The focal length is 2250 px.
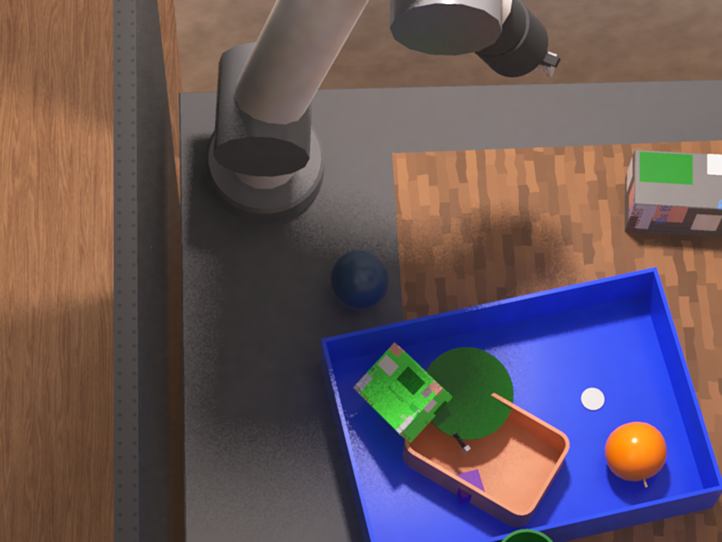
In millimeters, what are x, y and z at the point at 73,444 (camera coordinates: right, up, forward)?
(-398, -241, 3119)

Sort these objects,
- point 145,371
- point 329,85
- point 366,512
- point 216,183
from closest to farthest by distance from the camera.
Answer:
point 145,371, point 366,512, point 216,183, point 329,85

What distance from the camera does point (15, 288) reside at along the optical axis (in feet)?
10.51

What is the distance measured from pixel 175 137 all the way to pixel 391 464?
97.7cm

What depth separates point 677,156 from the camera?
2.53 m

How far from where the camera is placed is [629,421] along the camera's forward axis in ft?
8.17

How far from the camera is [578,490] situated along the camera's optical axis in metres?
2.46

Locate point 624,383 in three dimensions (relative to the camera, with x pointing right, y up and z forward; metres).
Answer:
(0.293, -0.125, 2.507)

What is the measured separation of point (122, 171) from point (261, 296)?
0.62 m

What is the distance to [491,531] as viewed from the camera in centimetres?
243.9

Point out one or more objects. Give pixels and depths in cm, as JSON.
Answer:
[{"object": "bolt", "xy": [462, 443], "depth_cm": 242.2}, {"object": "box", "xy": [402, 392], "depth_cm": 240.9}]

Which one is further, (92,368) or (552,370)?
(92,368)

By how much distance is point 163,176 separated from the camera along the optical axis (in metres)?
2.48

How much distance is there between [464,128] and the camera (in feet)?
8.60

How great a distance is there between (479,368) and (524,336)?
0.10 metres

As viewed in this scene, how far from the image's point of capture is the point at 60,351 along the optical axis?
3169 mm

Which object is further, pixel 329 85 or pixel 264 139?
pixel 329 85

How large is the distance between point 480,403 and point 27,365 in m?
0.94
